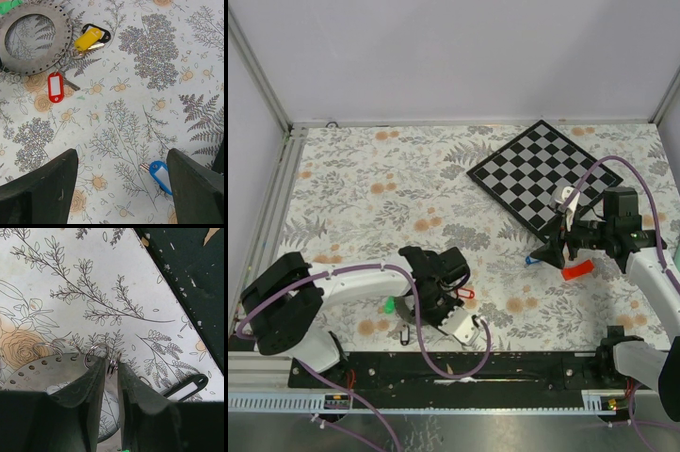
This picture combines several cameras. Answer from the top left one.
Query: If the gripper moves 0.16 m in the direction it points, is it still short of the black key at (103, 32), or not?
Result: Yes
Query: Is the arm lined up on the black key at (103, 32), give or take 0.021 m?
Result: No
